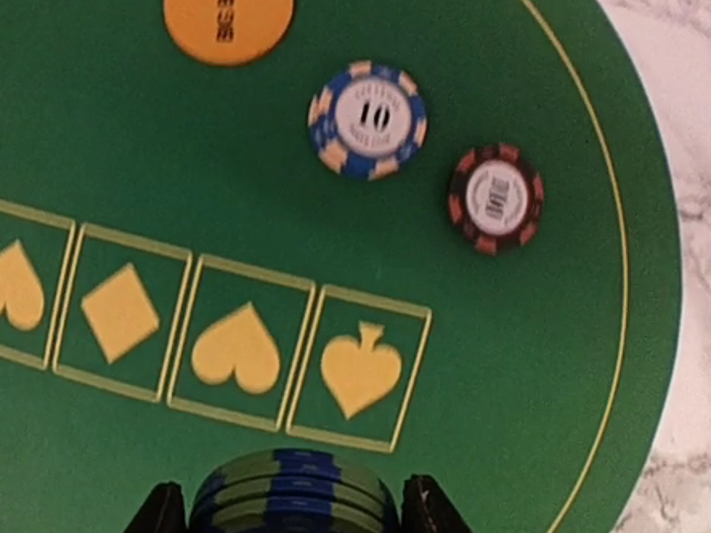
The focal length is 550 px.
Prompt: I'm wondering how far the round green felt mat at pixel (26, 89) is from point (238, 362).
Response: 13.1 centimetres

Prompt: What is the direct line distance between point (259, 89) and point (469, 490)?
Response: 18.0 centimetres

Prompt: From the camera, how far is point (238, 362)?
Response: 19.6 centimetres

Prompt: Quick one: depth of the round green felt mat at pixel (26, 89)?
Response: 17.4 centimetres

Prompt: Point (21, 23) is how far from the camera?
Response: 17.2 centimetres

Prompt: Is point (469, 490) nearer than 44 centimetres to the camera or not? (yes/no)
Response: Yes

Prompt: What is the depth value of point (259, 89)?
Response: 19.1 centimetres

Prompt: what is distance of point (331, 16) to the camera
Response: 19.5 centimetres

